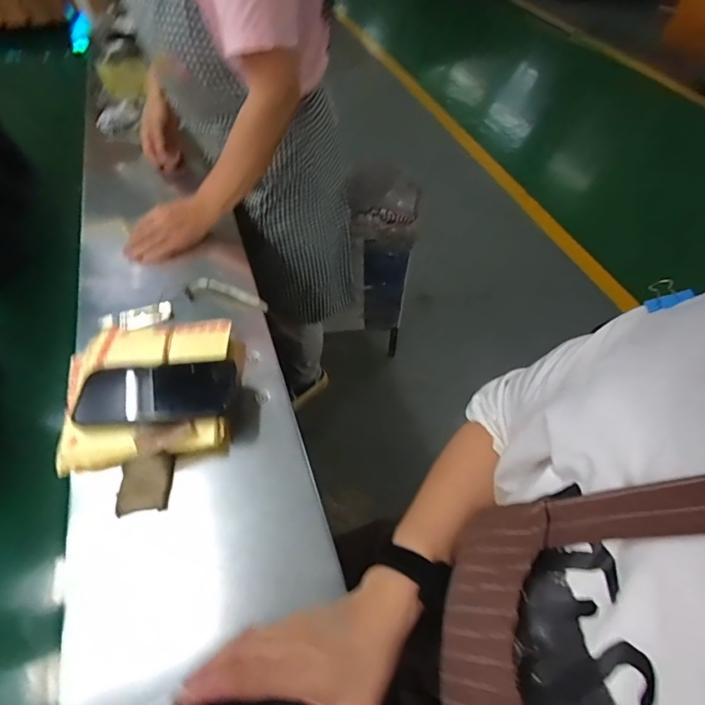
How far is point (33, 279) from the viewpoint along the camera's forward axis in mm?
775

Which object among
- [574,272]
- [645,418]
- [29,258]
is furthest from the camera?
[574,272]

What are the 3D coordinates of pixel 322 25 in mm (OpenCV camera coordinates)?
(-44, -488, 658)

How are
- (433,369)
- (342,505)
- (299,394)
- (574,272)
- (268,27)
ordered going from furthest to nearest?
(574,272)
(433,369)
(299,394)
(342,505)
(268,27)

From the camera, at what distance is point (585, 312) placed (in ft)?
5.330

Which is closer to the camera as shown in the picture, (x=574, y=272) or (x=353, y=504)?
(x=353, y=504)

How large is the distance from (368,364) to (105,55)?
107.6cm

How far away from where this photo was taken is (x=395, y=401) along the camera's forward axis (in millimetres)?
1539

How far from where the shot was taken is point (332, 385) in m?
1.488

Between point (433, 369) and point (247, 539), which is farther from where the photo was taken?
point (433, 369)

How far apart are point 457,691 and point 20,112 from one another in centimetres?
200.5

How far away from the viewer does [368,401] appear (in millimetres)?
1515

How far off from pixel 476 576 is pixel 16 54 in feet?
6.196

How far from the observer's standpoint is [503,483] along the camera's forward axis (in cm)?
35.4

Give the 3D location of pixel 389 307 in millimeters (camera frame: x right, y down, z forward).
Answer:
(112, -137, 1340)

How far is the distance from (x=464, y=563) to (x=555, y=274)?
1.688m

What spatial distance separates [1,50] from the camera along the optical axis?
1355mm

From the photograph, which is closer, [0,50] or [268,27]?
[268,27]

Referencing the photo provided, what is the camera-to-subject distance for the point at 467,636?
258 mm

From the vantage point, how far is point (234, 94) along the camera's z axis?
659 mm

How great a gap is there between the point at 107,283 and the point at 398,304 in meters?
0.790

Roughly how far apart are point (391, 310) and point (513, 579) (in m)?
1.141

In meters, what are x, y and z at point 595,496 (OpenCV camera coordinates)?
(0.127, 0.075, 0.230)
